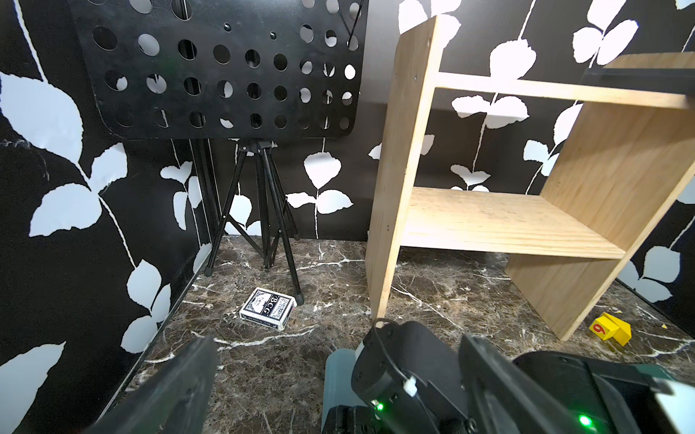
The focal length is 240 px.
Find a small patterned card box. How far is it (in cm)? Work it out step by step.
Location: (266, 307)
Edges: (246, 301), (289, 314)
Apparent size = sqrt((289 - 246)^2 + (314 - 301)^2) = 45 px
Physical size: about 9.4 cm
Distance from the camera = focal length * physical size / apparent size = 240 * 9.4 / 45 = 50.1 cm
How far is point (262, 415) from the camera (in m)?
0.356
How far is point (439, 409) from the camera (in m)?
0.153
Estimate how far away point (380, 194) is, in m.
0.493
